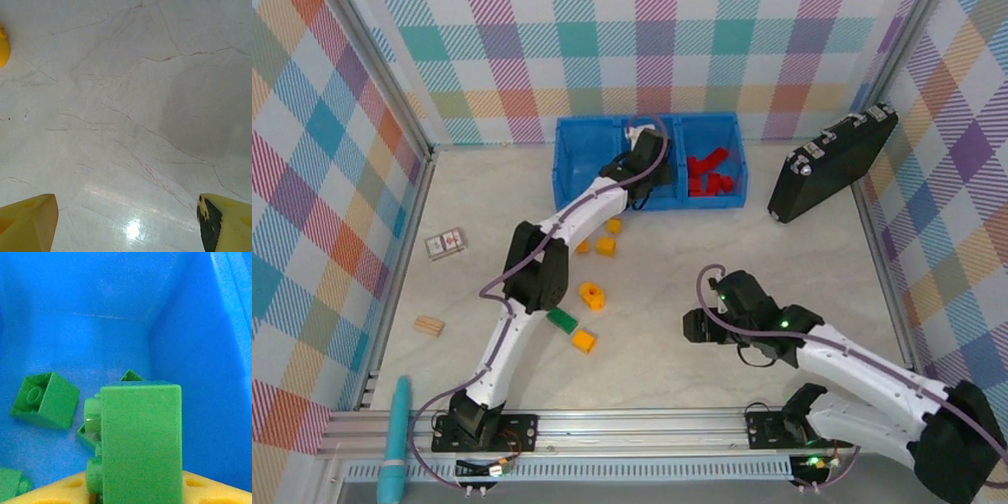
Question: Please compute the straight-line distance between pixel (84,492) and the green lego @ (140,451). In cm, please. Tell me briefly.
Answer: Roughly 2 centimeters.

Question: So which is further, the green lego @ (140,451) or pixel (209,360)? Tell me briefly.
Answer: Pixel (209,360), by depth.

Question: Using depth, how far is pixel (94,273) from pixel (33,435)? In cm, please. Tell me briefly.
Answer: Somewhere around 12 centimeters.

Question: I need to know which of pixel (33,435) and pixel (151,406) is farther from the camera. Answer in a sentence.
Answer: Pixel (33,435) is the farther one.

